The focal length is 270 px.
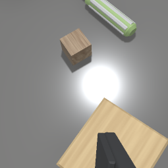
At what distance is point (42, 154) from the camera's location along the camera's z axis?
10.37 inches

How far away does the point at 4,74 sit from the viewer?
0.294 meters

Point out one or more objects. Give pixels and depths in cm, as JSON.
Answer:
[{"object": "screwdriver", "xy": [102, 7], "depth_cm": 29.9}, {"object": "block", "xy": [128, 133], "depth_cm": 19.6}]

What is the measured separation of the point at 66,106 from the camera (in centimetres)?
27.9

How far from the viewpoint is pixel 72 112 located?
277 millimetres

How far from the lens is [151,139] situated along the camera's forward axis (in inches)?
7.64

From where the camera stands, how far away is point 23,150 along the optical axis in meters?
0.265
